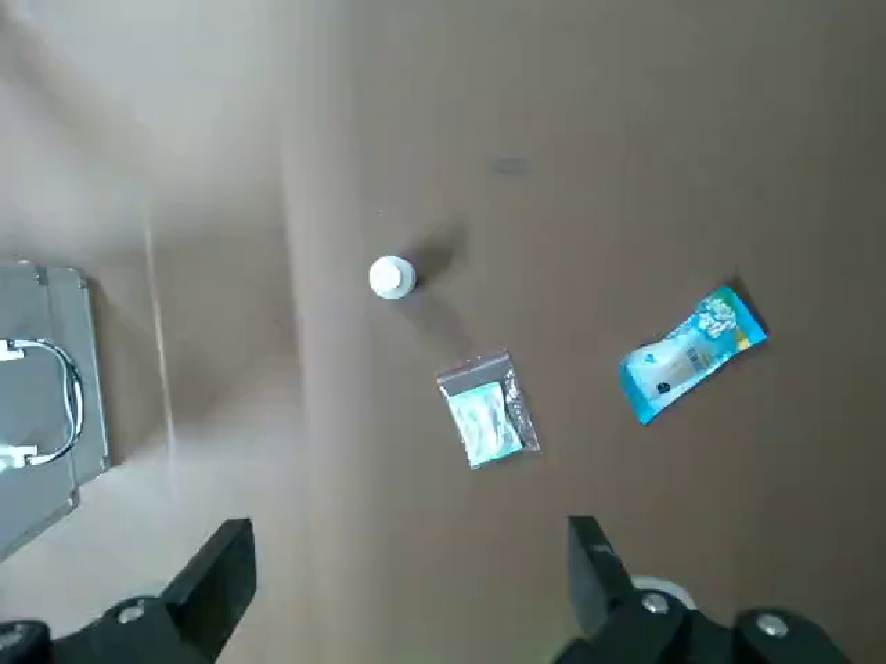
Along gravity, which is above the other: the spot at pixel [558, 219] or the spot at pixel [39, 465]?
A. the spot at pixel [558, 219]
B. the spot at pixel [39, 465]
B. the spot at pixel [39, 465]
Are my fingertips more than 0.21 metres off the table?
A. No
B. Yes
B. Yes
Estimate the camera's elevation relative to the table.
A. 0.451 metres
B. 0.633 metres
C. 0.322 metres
B. 0.633 metres
